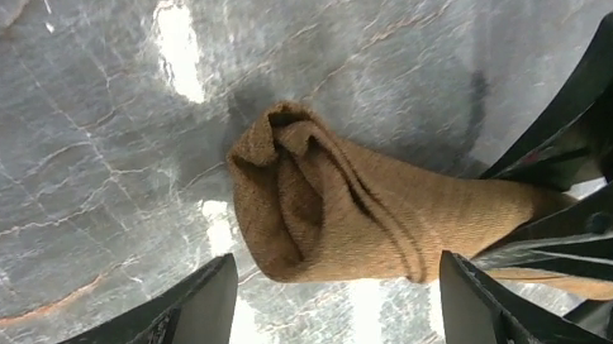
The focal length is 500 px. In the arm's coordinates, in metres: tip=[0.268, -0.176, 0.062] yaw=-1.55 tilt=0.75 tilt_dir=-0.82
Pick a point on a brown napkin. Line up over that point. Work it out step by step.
Brown napkin: at (328, 209)
Where the gripper would land: (273, 218)
Error right in the picture ≈ 0.014 m
Error up in the picture ≈ 0.006 m
Picture right, in the arm's axes = (cos(yaw), sin(yaw)) = (cos(-1.55), sin(-1.55)) = (0.021, -1.000)
Picture up, in the arm's axes = (-sin(yaw), cos(yaw)) = (1.000, 0.021)
Move = error right * picture right + error up * picture up = 0.014 * (0.021, -1.000) + 0.006 * (1.000, 0.021) = (0.006, -0.014) m
Target = tip + move = (0.268, -0.176) + (0.006, -0.014) = (0.274, -0.190) m
Distance to move = sqrt(0.006^2 + (-0.014)^2) = 0.015 m
Lined up before moving (within 0.02 m)? 0.015 < 0.02, so yes
